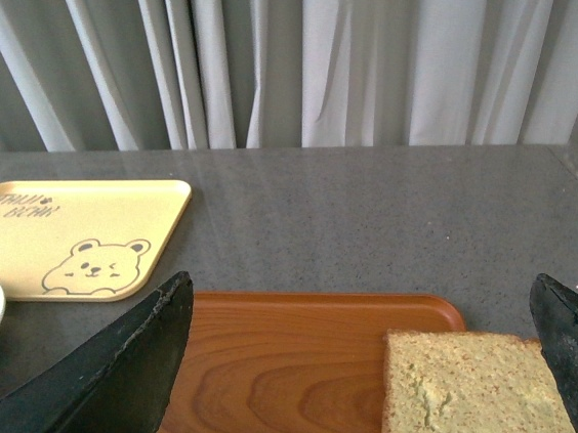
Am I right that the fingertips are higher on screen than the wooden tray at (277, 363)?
yes
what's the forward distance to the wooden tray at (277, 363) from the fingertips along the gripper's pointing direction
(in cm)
15.8 centimetres
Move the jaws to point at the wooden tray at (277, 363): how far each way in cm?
left: 5.3 centimetres and down: 23.9 centimetres
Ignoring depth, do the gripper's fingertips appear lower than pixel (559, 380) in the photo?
no
